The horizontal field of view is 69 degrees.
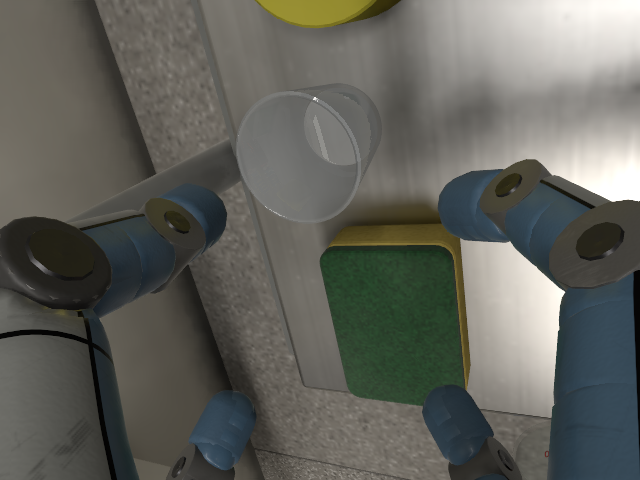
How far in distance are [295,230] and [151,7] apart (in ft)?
0.73

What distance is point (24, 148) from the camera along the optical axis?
33.2 centimetres

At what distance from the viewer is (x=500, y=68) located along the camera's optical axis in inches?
7.56

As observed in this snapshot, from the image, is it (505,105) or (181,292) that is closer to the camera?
(505,105)

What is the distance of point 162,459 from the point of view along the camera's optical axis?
1.480 ft

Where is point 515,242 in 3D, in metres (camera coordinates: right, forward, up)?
(0.034, 0.082, 0.000)

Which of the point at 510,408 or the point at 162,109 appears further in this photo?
the point at 162,109

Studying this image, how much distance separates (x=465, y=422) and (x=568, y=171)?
12.7cm

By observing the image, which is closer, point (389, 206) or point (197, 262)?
point (389, 206)

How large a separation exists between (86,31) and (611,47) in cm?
37.6

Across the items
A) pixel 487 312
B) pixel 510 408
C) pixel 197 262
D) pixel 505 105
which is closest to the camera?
pixel 505 105

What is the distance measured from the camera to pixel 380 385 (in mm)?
254

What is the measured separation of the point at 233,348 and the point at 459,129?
36.8 centimetres

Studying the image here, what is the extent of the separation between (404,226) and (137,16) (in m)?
0.28

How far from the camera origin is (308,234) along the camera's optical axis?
10.45 inches

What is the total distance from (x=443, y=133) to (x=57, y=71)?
305 mm

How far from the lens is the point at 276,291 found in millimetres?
322

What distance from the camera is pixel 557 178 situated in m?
0.08

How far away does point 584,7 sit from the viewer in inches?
6.80

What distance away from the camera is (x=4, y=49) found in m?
0.32

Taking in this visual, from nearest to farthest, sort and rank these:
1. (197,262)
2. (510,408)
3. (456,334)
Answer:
(456,334) < (510,408) < (197,262)

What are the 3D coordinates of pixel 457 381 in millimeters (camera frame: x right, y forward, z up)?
(69, 233, -71)

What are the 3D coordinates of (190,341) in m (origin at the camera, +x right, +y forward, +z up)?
(-0.136, 0.490, -0.107)
